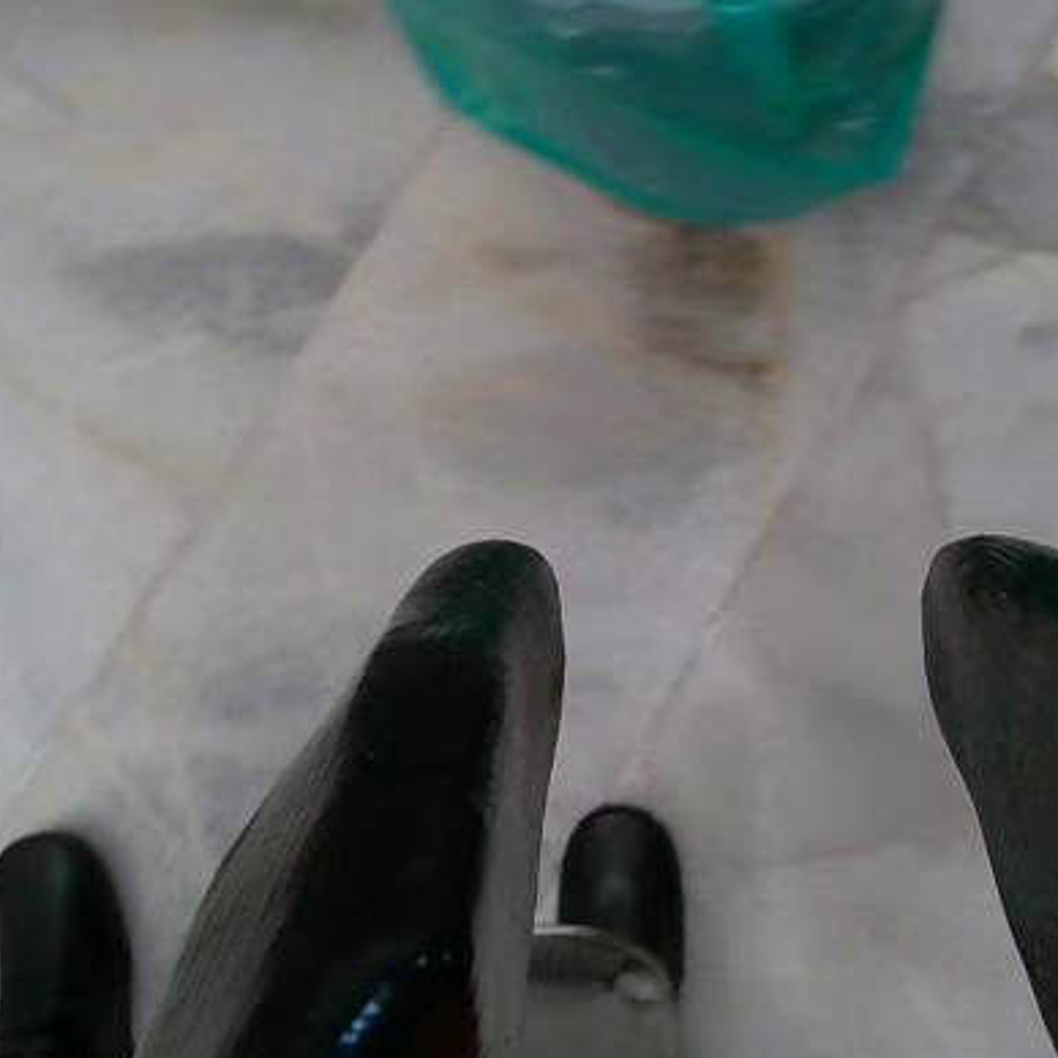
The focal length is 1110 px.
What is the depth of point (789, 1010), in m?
0.62
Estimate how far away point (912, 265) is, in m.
0.69
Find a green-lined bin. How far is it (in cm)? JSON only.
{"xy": [669, 9], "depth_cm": 42.6}
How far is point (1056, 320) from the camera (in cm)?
67.6
